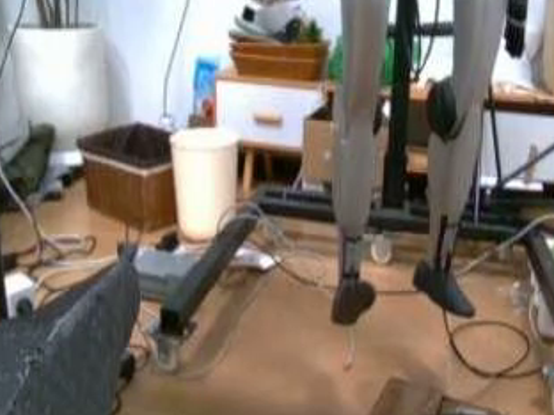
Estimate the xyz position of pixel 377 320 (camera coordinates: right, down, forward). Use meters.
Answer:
(0.306, 0.254, 1.699)

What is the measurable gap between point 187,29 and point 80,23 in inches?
21.94

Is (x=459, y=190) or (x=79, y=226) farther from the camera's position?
(x=79, y=226)

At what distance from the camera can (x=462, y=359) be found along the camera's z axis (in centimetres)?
152.8

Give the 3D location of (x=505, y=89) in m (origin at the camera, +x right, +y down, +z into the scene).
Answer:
(0.968, -0.374, 2.379)

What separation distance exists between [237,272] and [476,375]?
84.2 centimetres

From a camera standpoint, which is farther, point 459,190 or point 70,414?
point 459,190

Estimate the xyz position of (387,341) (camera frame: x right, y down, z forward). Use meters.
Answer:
(0.321, 0.287, 1.608)

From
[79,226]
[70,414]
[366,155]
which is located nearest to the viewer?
[70,414]

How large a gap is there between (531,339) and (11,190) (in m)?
1.95

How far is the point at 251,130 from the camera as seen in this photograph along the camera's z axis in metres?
2.55

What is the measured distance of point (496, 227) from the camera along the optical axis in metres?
1.97

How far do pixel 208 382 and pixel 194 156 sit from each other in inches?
30.65

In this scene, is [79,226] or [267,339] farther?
[79,226]

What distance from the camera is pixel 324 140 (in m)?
2.25

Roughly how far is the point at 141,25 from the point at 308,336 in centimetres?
180.3

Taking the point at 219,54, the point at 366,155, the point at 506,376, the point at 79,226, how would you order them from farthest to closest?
the point at 219,54 → the point at 79,226 → the point at 506,376 → the point at 366,155

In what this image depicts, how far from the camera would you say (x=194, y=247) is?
2.07m

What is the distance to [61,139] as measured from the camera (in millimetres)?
2701

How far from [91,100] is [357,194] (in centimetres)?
187.2

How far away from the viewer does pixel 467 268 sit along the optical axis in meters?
2.01

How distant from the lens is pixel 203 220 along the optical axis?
2.09m

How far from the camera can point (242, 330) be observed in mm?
1645
